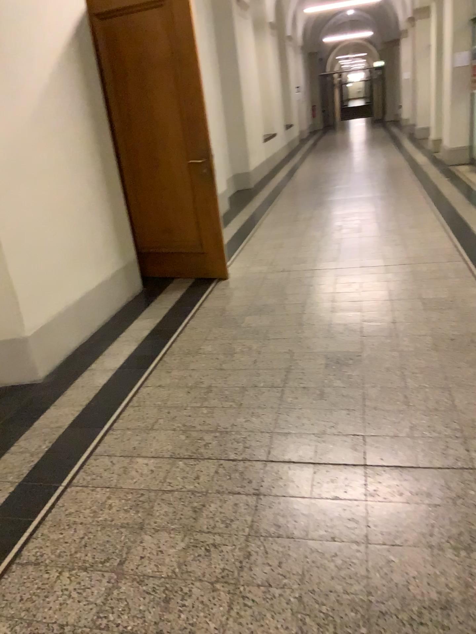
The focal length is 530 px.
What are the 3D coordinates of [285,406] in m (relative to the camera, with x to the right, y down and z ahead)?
(0.24, 0.47, 2.58)

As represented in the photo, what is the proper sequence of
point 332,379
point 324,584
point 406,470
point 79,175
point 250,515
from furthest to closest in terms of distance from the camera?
point 79,175, point 332,379, point 406,470, point 250,515, point 324,584

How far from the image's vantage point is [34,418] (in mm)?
2740

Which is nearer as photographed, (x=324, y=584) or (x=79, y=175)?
(x=324, y=584)

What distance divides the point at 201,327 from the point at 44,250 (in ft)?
3.70

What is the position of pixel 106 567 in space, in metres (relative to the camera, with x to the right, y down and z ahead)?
(-0.44, 0.86, 1.77)

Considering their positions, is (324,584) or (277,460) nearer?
(324,584)

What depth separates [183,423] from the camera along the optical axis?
8.34 ft

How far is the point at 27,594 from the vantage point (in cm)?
171

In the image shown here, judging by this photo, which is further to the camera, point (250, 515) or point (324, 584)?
point (250, 515)

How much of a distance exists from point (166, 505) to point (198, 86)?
3.30 meters

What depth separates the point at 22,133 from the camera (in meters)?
3.08

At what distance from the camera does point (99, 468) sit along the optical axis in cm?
228

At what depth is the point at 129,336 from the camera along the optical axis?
363 cm

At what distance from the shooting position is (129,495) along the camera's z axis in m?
2.09

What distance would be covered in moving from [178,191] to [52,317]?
65.8 inches

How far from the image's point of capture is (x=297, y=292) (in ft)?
13.3

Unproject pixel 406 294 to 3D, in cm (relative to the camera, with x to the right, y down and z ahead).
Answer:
(121, -11, 374)

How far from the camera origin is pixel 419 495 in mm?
1907

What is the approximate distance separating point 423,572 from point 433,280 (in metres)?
2.72

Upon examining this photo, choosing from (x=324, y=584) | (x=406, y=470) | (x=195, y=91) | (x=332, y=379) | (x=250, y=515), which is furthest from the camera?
(x=195, y=91)

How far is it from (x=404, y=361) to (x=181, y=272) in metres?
2.47

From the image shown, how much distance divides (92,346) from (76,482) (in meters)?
1.46
